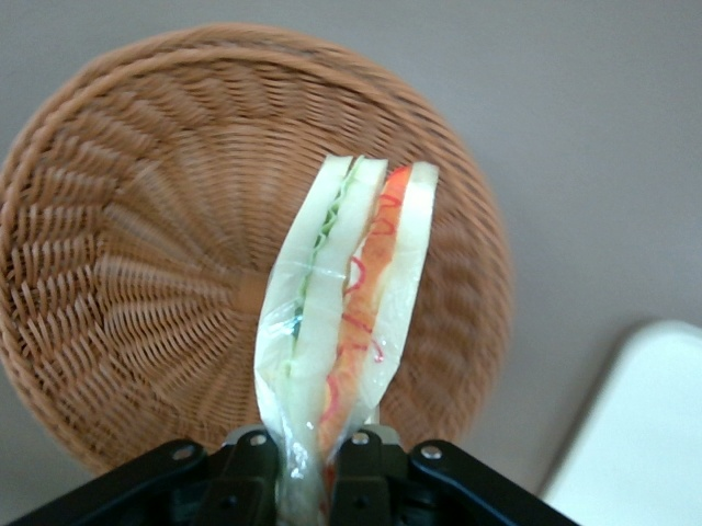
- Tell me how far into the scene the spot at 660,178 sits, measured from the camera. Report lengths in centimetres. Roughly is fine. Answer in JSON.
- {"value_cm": 28}
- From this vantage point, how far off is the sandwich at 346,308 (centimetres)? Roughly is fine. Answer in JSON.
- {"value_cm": 13}
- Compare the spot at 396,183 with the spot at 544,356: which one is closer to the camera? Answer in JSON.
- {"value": "spot at 396,183"}
